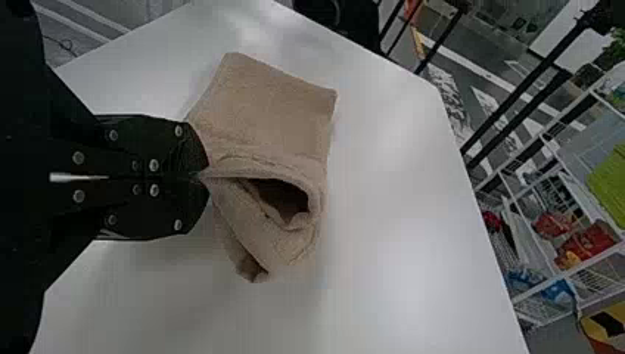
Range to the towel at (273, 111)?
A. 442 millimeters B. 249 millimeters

A.

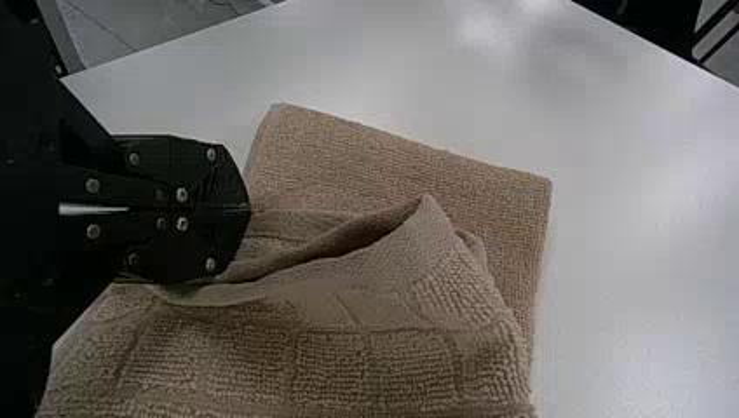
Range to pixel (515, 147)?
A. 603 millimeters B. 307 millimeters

B.

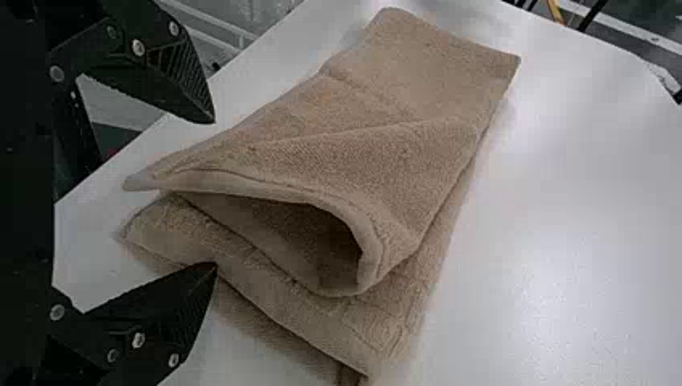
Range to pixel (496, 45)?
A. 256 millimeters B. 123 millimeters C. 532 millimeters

C.

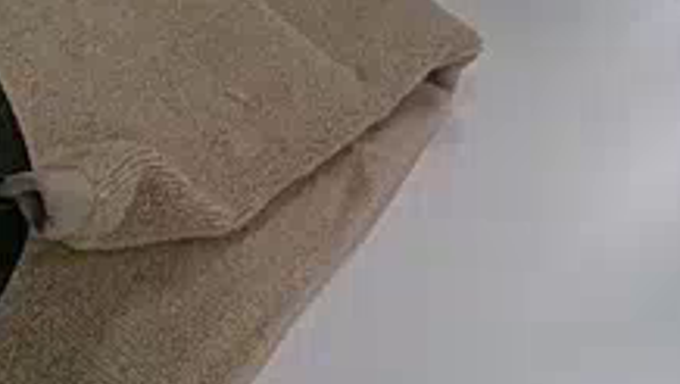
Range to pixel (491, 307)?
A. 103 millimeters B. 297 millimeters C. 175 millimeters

B.

